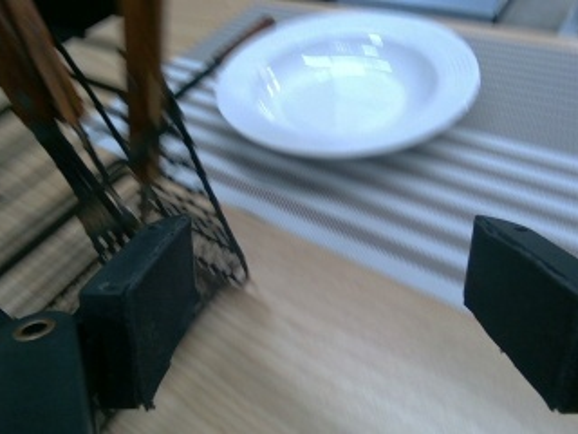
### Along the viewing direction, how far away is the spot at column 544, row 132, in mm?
294 mm.

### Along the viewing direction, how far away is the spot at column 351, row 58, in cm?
37.3 cm.

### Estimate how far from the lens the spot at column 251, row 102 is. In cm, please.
32.8 cm.

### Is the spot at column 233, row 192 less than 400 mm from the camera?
Yes.

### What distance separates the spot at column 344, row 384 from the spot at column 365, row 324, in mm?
35 mm.

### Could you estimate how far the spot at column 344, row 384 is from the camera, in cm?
19.8 cm.

